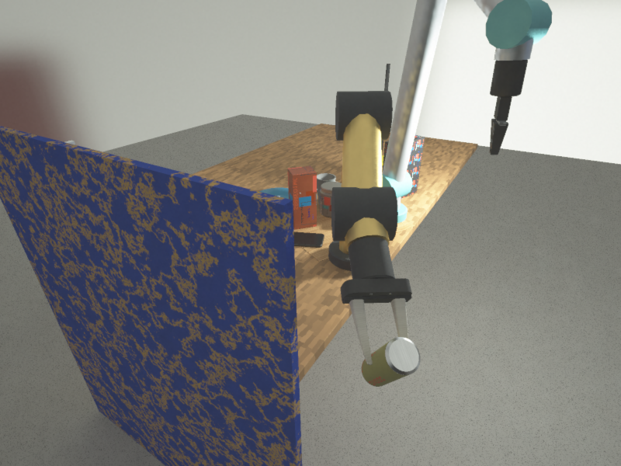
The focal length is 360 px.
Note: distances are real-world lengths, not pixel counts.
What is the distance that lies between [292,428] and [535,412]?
1.337 metres

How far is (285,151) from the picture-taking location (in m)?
1.954

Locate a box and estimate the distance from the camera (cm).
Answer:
(303, 196), 114.3 cm

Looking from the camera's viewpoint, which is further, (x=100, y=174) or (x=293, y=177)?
(x=293, y=177)

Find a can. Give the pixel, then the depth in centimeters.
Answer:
[391,362], 51.5 centimeters

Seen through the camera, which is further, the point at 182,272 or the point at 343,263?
the point at 343,263

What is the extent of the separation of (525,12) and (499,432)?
4.891ft

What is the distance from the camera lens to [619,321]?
2021mm

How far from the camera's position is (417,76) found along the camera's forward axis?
3.237 feet

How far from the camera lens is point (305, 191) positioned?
44.80 inches

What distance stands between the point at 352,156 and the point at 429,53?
0.448 meters

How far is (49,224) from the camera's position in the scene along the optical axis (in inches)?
37.90

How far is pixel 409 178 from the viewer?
1202 mm

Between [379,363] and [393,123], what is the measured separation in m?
0.770

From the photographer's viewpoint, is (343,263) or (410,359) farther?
(343,263)

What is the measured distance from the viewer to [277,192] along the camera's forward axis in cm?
144.6

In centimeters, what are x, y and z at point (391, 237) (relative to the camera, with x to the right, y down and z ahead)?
(15.4, 0.8, 69.2)

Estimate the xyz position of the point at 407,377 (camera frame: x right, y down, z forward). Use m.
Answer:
(0.457, 0.679, 1.707)

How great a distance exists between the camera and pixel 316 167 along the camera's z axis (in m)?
1.731
